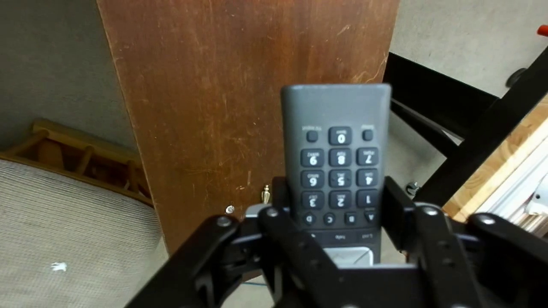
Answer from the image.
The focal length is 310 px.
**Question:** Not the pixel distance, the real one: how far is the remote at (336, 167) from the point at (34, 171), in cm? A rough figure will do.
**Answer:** 67 cm

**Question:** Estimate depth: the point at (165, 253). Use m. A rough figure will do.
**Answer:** 0.76 m

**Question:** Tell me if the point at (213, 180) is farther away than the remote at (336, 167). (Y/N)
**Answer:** Y

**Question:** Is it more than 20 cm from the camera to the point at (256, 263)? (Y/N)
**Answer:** N

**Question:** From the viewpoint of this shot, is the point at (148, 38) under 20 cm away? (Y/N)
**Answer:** N

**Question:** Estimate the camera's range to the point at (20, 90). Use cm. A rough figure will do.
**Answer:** 80 cm

